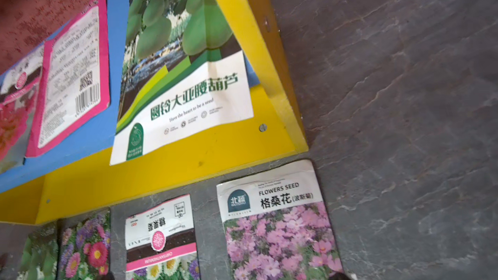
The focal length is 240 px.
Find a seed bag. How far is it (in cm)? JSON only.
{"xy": [282, 252], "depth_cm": 23.3}
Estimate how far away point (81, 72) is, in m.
0.239
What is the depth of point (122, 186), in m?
0.366
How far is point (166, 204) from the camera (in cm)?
32.0
